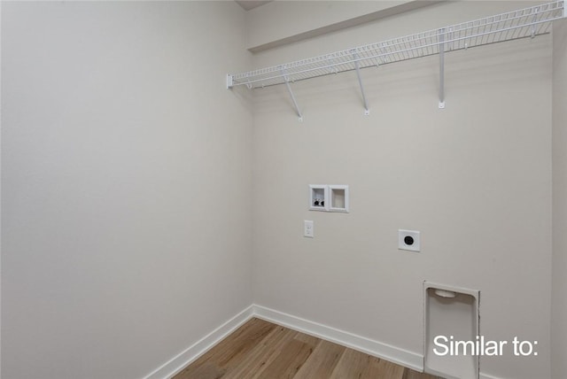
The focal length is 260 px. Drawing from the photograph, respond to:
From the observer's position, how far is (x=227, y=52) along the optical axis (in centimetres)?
197

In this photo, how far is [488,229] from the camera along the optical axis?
1.45 meters

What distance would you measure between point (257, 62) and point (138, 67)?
1072mm

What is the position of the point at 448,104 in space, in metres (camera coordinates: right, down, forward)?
(0.95, -0.49, 1.53)

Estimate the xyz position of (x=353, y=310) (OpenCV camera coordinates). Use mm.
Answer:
(491, 844, 1842)

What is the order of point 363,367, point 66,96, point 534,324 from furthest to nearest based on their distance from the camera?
1. point 363,367
2. point 534,324
3. point 66,96

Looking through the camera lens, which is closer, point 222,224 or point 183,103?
point 183,103

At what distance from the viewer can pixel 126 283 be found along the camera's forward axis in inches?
53.6

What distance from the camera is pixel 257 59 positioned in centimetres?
221

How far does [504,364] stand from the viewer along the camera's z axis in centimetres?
146

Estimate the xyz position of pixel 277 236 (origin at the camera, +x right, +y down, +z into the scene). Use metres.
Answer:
(-0.05, 0.38, 2.13)

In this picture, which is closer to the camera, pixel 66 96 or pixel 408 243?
pixel 66 96

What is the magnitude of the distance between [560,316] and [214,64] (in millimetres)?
2372

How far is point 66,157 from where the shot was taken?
1129 millimetres

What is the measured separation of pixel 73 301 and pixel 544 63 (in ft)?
8.25

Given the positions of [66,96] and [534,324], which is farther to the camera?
[534,324]

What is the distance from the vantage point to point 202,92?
1.77 m

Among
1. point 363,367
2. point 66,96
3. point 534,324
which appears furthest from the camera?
point 363,367

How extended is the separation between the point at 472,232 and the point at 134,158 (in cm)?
189

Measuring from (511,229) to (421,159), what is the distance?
1.90ft

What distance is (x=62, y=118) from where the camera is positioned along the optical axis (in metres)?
1.11

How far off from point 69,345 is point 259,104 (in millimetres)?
1900

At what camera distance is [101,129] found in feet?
4.07
